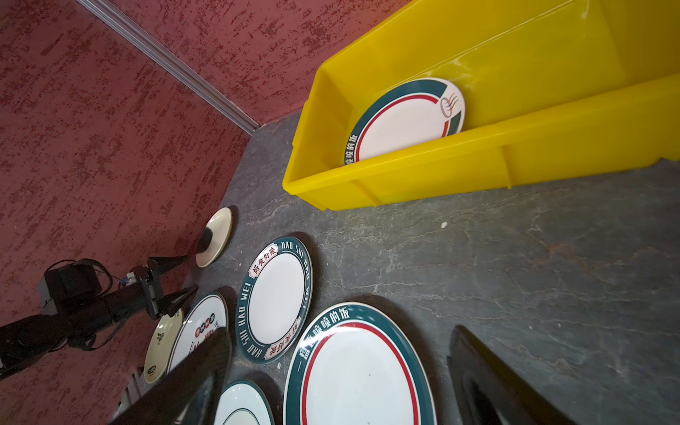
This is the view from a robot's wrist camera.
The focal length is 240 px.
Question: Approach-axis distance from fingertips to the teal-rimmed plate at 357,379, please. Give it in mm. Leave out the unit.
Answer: 90

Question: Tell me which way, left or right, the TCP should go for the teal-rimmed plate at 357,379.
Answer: right

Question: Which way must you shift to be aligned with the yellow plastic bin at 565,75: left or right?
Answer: right

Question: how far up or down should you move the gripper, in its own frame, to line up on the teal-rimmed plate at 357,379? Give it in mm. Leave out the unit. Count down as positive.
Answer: 181

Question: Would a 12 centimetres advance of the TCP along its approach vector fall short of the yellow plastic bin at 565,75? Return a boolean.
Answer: True

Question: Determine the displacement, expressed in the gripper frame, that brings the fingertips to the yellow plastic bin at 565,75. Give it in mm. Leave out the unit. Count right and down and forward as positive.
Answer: 239, -93, 220

